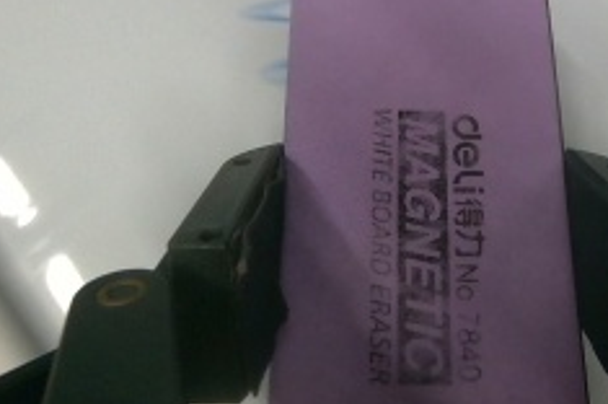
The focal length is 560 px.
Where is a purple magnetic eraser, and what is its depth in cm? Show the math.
Position in the image: (430, 366)
Endpoints: (285, 218), (565, 218)
Apparent span = 565 − 285 = 280 px
Real span ≈ 4.4 cm
Distance = focal length × real span / apparent span = 560 × 4.4 / 280 = 8.8 cm
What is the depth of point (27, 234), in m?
0.126
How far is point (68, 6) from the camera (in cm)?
14.3
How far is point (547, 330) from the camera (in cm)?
8.4
